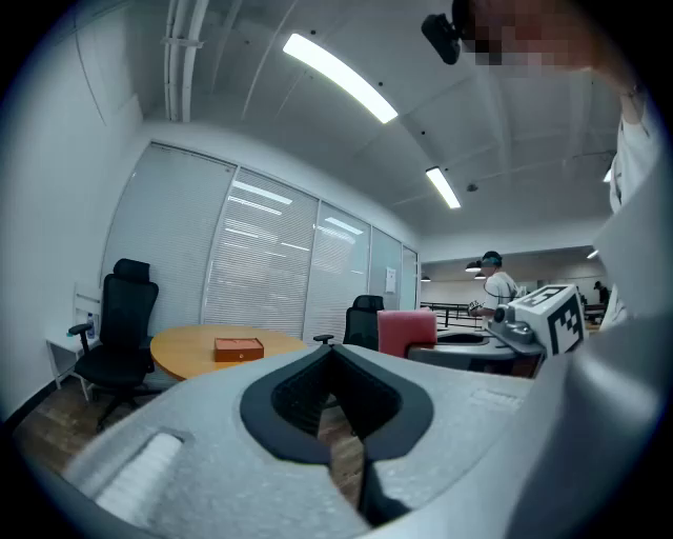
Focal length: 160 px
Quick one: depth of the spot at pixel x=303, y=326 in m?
Roughly 1.92 metres.
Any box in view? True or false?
True
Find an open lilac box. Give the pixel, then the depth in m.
No open lilac box in view, so I can't say.
